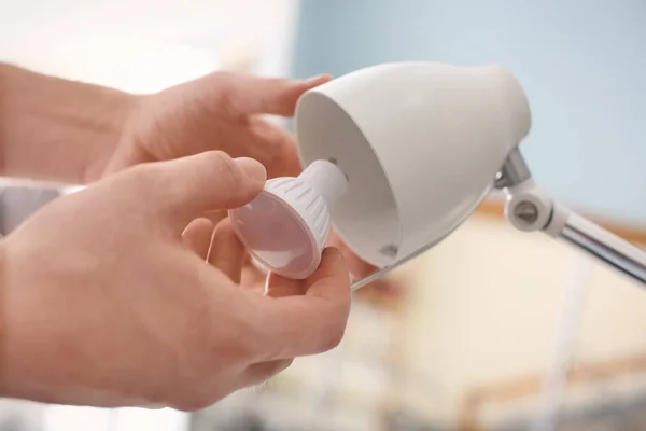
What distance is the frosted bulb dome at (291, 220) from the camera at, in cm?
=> about 41.7 cm
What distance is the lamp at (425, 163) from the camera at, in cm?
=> about 41.3 cm
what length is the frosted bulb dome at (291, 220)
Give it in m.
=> about 0.054 m
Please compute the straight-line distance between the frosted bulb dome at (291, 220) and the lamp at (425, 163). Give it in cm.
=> about 6.2 cm
